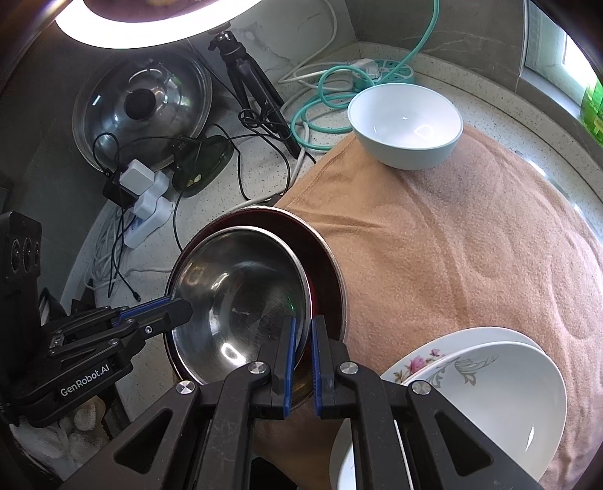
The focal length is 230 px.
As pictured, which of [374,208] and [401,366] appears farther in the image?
[374,208]

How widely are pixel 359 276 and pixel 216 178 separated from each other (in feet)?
0.948

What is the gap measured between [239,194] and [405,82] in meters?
0.331

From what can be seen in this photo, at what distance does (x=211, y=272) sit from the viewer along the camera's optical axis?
6.69 inches

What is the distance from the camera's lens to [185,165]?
36.9cm

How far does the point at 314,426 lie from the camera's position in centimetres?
16.2

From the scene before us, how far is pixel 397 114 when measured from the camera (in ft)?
0.628

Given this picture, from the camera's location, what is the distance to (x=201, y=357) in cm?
15.3

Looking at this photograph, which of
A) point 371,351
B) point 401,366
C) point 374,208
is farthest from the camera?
point 374,208

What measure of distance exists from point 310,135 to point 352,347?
0.295 metres

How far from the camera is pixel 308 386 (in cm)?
11.9

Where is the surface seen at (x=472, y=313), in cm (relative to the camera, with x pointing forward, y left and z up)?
(14.8, -13.7, -4.2)

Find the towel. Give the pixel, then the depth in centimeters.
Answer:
[471, 245], 16.5 centimeters

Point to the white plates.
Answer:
[490, 377]

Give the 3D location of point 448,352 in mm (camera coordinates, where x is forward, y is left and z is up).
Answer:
(129, -100, -62)

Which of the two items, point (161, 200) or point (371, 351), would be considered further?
point (161, 200)

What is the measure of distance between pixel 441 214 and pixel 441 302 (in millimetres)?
80

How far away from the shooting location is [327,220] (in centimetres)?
21.7

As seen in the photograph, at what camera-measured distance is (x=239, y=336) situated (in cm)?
16.5
